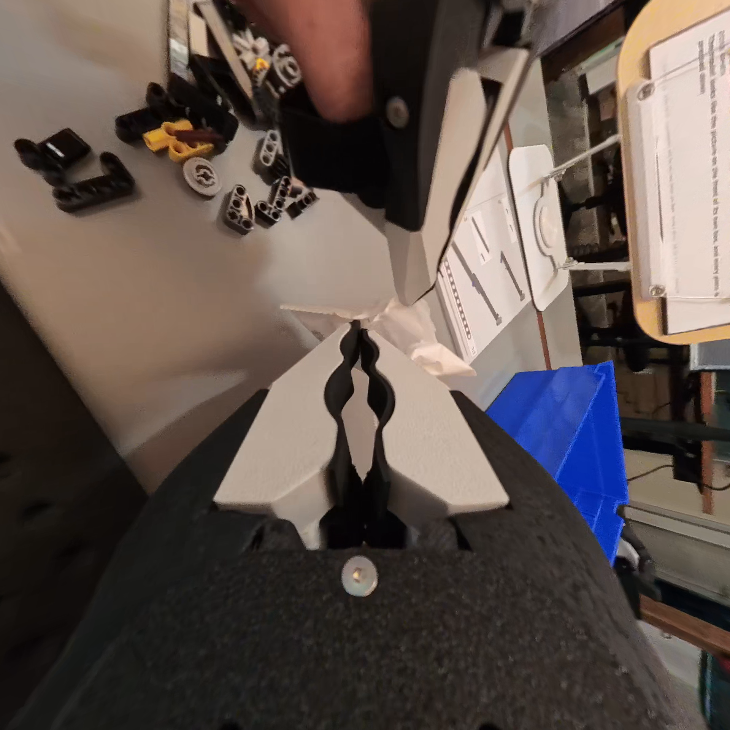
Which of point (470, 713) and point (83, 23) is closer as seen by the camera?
point (470, 713)

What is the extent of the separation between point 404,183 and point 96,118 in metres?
0.152

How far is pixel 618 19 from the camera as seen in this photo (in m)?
1.606

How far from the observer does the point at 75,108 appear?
0.438 ft

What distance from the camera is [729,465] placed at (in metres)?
3.117

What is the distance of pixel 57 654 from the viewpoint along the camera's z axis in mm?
115

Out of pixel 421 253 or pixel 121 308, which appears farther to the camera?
pixel 121 308

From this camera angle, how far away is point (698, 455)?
4.854 ft

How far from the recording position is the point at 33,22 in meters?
0.125

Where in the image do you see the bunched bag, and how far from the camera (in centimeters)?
(418,332), 15.9 centimeters

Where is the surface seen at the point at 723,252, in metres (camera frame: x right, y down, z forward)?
(0.371, -0.116, 0.317)

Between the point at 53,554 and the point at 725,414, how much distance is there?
313.2 cm

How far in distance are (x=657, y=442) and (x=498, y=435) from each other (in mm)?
2530

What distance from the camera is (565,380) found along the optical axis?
1.141 feet

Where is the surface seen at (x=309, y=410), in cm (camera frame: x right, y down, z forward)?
(-1.6, 1.3, 8.8)

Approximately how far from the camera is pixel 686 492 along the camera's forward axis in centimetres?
362.0

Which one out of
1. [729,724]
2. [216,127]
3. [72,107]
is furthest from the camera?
[729,724]

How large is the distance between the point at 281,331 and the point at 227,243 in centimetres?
5.8
